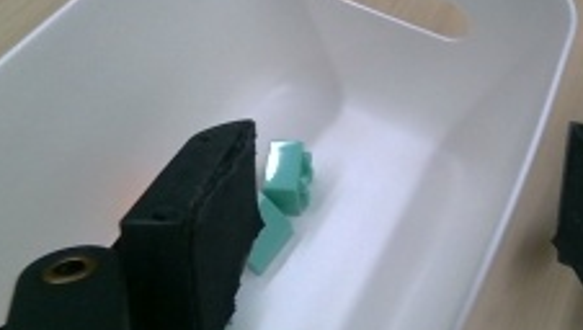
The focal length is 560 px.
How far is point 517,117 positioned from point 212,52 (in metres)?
0.167

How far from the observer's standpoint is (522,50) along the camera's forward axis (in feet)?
0.838

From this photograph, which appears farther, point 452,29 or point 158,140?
point 452,29

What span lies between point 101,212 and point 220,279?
0.755 ft

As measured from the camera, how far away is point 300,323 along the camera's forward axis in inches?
11.86

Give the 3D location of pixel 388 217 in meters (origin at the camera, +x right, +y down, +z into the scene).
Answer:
(0.057, 0.031, 0.328)

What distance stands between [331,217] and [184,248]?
26.0 cm

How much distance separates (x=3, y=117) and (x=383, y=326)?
0.657ft

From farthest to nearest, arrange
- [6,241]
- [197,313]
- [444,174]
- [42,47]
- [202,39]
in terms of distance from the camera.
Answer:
[444,174], [202,39], [6,241], [42,47], [197,313]

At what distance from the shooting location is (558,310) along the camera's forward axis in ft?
0.971

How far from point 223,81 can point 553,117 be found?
219 millimetres

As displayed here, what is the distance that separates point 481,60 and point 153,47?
0.542 feet

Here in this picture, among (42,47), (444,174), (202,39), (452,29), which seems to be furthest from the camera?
(452,29)

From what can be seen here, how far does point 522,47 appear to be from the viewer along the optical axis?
0.837ft

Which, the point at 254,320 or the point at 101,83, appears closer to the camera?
the point at 101,83

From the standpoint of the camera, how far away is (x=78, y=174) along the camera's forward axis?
273 millimetres

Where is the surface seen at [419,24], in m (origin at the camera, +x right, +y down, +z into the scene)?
(0.097, -0.107, 0.413)

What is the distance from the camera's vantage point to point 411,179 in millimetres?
339

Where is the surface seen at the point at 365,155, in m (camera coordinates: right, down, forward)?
(0.047, -0.006, 0.350)

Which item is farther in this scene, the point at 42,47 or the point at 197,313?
the point at 42,47

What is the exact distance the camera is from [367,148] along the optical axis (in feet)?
1.156

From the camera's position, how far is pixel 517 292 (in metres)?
0.303

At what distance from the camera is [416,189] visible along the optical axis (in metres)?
0.335
